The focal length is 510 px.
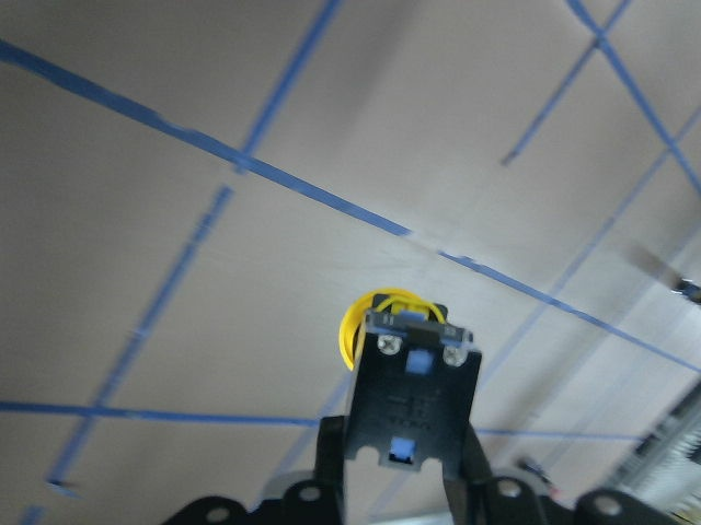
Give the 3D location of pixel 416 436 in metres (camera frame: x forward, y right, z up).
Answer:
(0.130, 0.016, -0.044)

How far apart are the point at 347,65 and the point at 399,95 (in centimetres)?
5.4

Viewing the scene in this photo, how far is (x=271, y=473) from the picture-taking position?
582mm

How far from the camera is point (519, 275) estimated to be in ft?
2.020

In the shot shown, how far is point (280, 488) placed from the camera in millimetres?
118

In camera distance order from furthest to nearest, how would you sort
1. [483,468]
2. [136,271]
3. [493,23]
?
[493,23]
[136,271]
[483,468]

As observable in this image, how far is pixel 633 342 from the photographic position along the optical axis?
0.937 m

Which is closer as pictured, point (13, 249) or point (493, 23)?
point (13, 249)

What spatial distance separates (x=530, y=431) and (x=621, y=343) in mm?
226

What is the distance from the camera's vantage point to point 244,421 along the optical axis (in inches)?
20.08

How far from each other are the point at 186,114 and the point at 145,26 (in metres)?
0.054

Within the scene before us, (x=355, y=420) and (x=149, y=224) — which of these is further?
(x=149, y=224)

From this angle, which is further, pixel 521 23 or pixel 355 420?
pixel 521 23

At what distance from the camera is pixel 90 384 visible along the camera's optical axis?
39.4cm

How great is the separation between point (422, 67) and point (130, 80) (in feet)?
0.684

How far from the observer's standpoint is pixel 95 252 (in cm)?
34.0

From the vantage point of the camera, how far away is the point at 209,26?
0.300 m

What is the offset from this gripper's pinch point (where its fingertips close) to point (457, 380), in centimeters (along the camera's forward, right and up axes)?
(-3.0, 1.4, 2.8)

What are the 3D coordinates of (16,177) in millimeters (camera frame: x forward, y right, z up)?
(292, -194, 50)

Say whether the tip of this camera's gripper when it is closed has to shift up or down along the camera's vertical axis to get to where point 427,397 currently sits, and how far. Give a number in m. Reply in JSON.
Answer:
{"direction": "up", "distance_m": 0.023}

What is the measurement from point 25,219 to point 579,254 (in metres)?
0.606

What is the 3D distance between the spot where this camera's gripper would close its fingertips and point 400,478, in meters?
0.651

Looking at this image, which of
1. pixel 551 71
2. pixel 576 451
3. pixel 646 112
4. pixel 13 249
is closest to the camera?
pixel 13 249

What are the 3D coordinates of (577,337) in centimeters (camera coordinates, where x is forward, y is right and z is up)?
(79.9, 35.3, -11.5)

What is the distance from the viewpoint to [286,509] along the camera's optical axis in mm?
108

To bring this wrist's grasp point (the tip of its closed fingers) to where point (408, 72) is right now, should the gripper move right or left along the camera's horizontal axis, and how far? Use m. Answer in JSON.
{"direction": "right", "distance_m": 0.029}

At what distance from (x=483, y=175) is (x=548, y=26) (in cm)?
13.5
